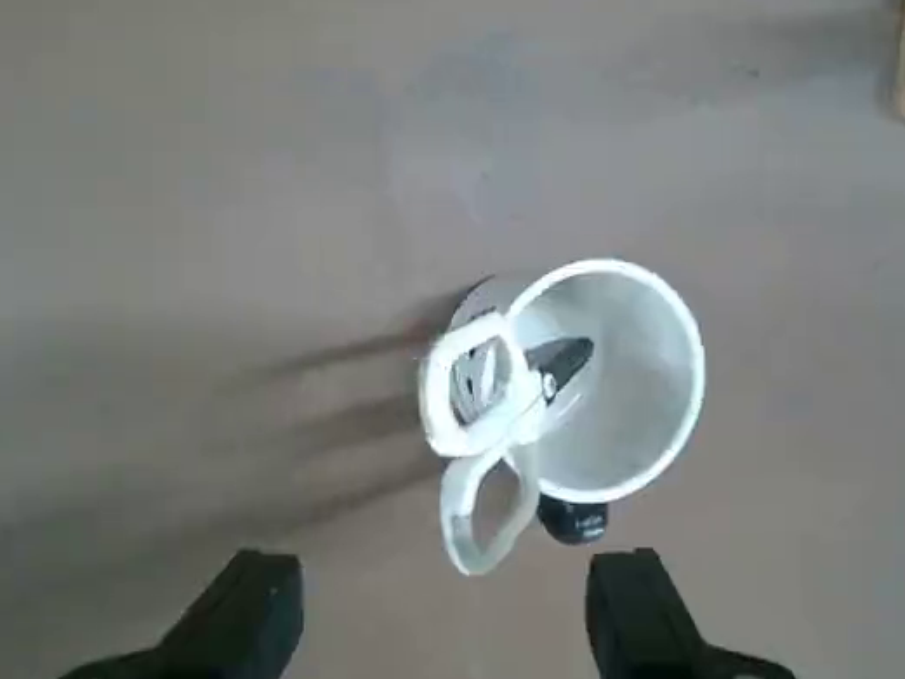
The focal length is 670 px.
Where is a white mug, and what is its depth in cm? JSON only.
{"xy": [619, 422], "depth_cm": 30.2}
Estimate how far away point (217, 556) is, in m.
0.31
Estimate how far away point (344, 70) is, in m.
0.30
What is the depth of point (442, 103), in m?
0.32
